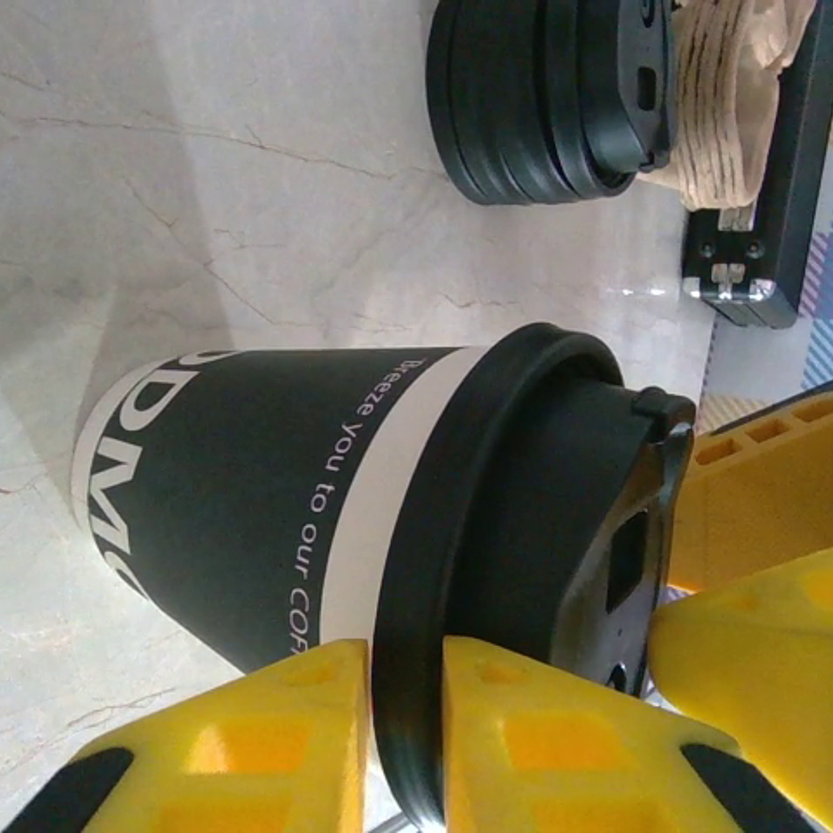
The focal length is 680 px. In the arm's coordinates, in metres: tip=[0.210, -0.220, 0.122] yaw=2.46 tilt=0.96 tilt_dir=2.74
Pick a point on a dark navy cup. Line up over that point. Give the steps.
Dark navy cup: pixel (249, 504)
Where the gripper would land: (298, 634)
Gap right in the image: about 0.009 m (measured in the arm's xy plane; from this camera angle, the point appears left of the landing spot)
Gap up in the image: about 0.015 m
Image right, in the arm's axes = (cos(yaw), sin(yaw)) = (cos(2.46), sin(2.46)) = (-0.777, 0.630)
Image up, in the arm's axes = (-sin(yaw), cos(yaw)) = (-0.630, -0.777)
Move = gap right * image right + gap up * image up = 0.009 * (-0.777, 0.630) + 0.015 * (-0.630, -0.777) = (-0.016, -0.006) m
New position = tip + move = (0.210, -0.220) + (-0.016, -0.006) = (0.194, -0.226) m
Distance to move = sqrt((-0.016)^2 + (-0.006)^2) = 0.017 m
Lined up before moving (within 0.02 m)? 0.017 < 0.02, so yes
